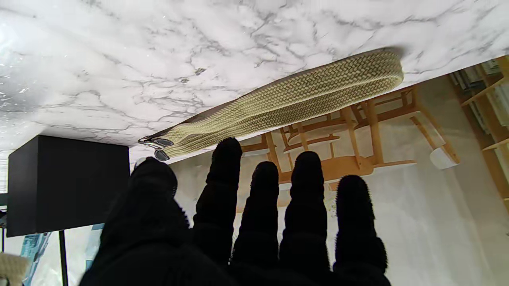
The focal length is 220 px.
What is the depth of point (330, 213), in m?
0.551
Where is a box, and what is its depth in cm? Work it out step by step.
Pixel: (67, 182)
Edges: (68, 139), (68, 228)
Apparent size = 228 − 139 = 89 px
Physical size ≈ 14.3 cm
Depth = focal length × physical size ÷ apparent size = 220 × 14.3 ÷ 89 = 35.3 cm
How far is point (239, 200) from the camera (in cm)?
65.7
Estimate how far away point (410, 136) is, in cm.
53.2
